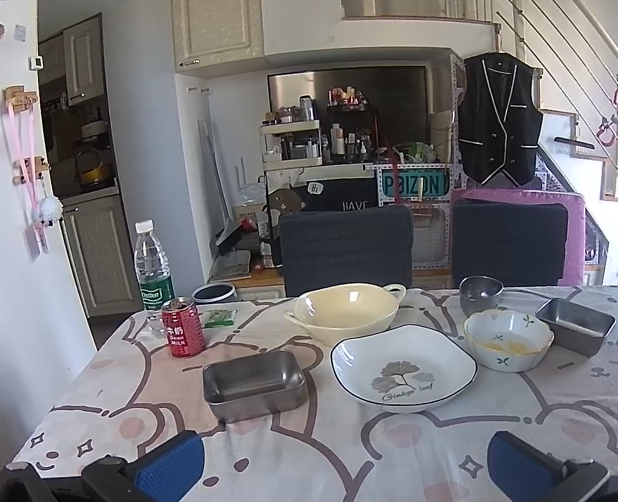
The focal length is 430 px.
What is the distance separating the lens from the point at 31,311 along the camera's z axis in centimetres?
110.8

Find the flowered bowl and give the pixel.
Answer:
[508, 341]

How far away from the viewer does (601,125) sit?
80.66 inches

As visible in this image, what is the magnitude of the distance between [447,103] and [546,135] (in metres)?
0.590

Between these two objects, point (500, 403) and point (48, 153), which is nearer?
point (500, 403)

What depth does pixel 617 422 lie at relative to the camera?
0.434 metres

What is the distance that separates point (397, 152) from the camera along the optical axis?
7.668ft

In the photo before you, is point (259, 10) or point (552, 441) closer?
point (552, 441)

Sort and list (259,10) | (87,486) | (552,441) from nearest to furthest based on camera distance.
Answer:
(87,486), (552,441), (259,10)

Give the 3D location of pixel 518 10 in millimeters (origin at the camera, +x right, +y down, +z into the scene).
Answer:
(1091, -1406, 1911)

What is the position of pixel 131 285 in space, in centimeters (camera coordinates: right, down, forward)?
(-115.6, 18.6, 263.1)

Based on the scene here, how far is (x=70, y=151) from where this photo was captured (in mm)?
2707

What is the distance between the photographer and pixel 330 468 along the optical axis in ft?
1.462

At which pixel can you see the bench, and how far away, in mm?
[405,490], 399 mm

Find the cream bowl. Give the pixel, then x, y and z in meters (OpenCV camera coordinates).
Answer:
[344, 312], at (0.066, 0.114, 0.788)

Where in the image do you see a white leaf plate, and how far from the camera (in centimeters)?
(403,367), 63.1 centimeters

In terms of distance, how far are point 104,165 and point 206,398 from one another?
2.333 m

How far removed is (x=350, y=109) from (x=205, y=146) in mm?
933

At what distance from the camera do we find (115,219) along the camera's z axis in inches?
98.21

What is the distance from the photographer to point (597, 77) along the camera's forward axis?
1976 mm

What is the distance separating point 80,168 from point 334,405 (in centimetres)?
257.4
